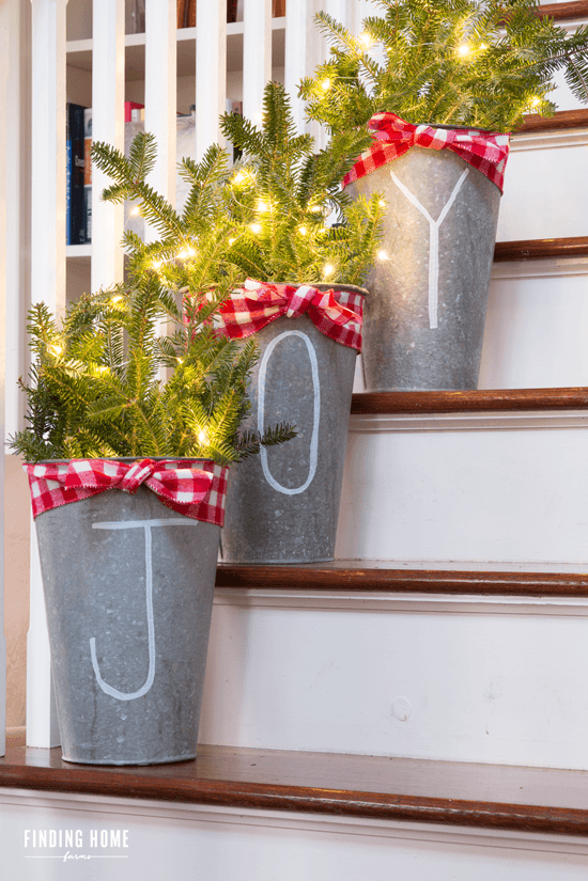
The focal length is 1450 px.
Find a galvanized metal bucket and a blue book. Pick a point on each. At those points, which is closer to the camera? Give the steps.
Galvanized metal bucket: pixel (127, 625), depth ≈ 139.8 cm
Blue book: pixel (76, 175), depth ≈ 265.1 cm
Compare the depths: 139.8 < 265.1
Answer: galvanized metal bucket
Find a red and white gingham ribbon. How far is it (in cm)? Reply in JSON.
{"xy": [158, 476], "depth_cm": 139.7}
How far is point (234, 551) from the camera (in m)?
1.613
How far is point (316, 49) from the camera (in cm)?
201.6
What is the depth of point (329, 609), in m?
1.490
